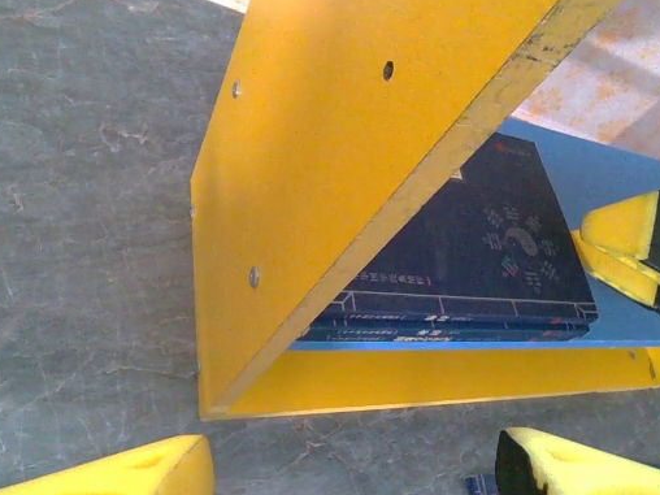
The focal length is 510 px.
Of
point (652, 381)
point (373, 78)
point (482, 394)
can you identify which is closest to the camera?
point (373, 78)

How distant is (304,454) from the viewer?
1.165 feet

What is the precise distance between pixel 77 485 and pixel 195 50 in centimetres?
51.1

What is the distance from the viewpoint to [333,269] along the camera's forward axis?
0.18 m

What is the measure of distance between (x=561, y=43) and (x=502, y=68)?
12 millimetres

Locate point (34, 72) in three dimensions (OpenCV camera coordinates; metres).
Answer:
(-0.239, -0.141, 0.425)

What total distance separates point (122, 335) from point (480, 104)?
30.2 centimetres

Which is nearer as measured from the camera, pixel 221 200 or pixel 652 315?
pixel 221 200

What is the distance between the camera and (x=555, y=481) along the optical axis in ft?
0.22

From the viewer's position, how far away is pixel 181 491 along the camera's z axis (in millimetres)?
79

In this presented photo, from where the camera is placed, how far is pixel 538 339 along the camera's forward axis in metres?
0.29

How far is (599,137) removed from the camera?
779 mm

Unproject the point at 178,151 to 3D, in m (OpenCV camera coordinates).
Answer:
(-0.129, -0.082, 0.445)

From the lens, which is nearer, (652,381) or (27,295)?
(27,295)

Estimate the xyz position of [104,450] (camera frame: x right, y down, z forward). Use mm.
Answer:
(-136, 122, 306)

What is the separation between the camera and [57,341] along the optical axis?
32.8 centimetres

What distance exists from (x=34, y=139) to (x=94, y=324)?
15.6cm

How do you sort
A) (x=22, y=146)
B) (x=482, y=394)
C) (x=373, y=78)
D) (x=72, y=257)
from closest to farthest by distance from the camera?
(x=373, y=78) → (x=72, y=257) → (x=22, y=146) → (x=482, y=394)

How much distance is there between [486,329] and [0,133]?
36.9 cm

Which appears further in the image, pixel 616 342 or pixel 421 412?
pixel 421 412

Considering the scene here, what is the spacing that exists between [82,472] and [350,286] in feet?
0.52

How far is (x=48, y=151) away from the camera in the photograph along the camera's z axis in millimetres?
394

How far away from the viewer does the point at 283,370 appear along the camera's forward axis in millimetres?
369
